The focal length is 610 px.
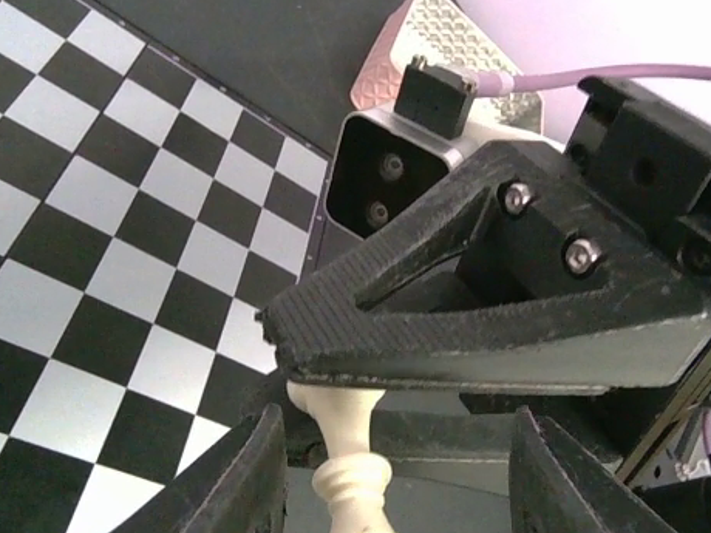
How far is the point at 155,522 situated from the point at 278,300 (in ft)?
0.159

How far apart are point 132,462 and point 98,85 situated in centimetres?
18.9

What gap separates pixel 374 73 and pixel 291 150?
12.0 cm

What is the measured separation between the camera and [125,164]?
304 millimetres

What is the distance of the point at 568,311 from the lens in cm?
10.5

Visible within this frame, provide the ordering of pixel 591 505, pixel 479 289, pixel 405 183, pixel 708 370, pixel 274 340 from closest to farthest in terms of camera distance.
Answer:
pixel 591 505 → pixel 274 340 → pixel 708 370 → pixel 479 289 → pixel 405 183

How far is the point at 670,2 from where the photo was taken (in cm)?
61.1

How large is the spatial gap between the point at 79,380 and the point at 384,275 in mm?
181

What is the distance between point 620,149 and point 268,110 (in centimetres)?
31.8

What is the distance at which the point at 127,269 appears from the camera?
0.281 metres

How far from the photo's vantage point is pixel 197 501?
2.70 inches

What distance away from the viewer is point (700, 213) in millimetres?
118

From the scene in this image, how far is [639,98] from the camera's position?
13.3cm

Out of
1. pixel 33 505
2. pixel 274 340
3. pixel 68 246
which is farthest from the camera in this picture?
pixel 68 246

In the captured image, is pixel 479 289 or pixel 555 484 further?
pixel 479 289

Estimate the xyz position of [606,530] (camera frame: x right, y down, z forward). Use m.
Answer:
(0.026, 0.027, 0.061)

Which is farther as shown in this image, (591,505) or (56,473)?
(56,473)

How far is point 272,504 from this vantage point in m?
0.096

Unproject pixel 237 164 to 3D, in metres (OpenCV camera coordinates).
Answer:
(-0.067, -0.059, 0.350)

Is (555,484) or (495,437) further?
(495,437)

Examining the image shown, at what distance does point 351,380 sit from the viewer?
98mm

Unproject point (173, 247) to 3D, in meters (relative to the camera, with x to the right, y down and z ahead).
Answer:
(-0.088, -0.009, 0.301)

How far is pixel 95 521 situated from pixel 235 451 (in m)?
0.183
